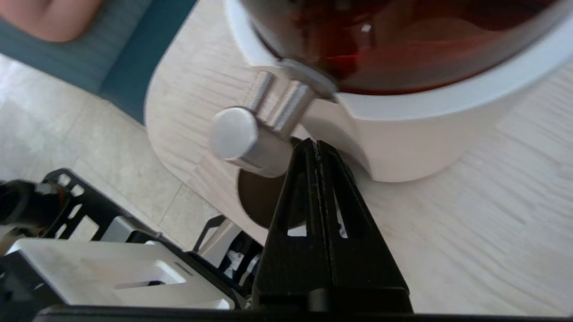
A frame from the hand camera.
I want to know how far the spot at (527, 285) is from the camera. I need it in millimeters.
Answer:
Roughly 273 millimeters.
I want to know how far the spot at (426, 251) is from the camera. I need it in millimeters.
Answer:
Roughly 308 millimeters.
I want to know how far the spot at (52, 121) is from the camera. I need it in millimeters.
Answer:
Roughly 1808 millimeters.
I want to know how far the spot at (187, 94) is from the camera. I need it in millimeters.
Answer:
Roughly 480 millimeters.
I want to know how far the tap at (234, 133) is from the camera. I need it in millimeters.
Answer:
Roughly 125 millimeters.
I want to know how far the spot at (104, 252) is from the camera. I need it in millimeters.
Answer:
Roughly 370 millimeters.
